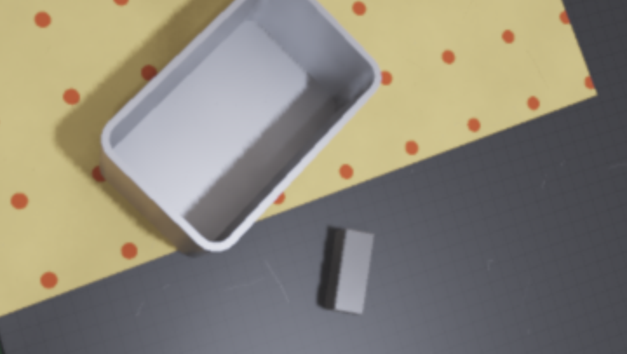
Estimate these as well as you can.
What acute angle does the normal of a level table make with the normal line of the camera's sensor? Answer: 20°.
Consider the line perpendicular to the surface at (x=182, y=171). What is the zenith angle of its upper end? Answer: 0°.
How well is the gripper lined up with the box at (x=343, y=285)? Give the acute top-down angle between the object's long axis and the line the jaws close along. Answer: 81°.
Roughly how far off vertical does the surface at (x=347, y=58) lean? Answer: 0°.
